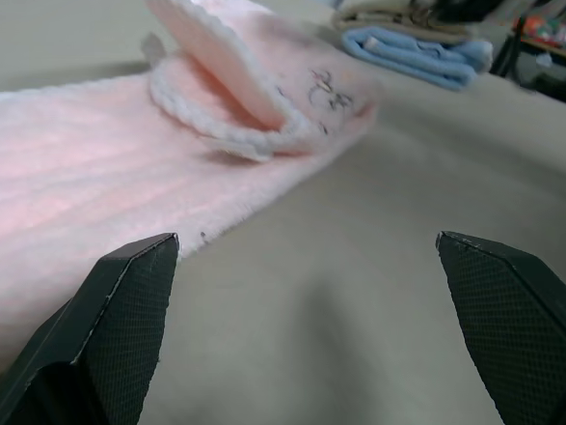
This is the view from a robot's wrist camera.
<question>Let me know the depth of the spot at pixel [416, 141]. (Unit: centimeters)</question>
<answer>Roughly 28.5 centimeters</answer>
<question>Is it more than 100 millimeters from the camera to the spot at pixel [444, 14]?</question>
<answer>Yes</answer>
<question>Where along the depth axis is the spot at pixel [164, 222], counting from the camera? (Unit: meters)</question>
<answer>Roughly 0.139 meters</answer>
